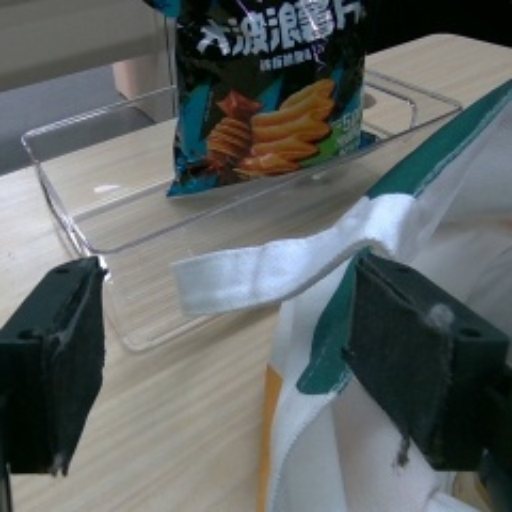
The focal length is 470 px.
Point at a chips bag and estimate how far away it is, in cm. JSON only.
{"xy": [272, 52], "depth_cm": 28.9}
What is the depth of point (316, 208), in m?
0.360
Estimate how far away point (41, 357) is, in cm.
6.8
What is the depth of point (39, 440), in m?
0.071
